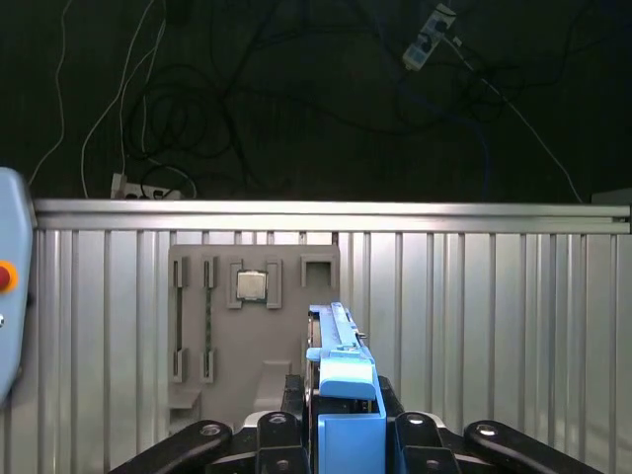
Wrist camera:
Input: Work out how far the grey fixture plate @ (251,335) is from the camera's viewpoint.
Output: 47.0cm.
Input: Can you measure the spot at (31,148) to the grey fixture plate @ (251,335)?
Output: Just about 126.0cm.
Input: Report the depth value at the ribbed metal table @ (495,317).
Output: Depth: 48.8cm.
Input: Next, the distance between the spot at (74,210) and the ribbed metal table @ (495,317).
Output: I get 53.6cm.
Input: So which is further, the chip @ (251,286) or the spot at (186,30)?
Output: The spot at (186,30) is the farther one.
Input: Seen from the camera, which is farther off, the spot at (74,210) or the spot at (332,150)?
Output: I think the spot at (332,150).
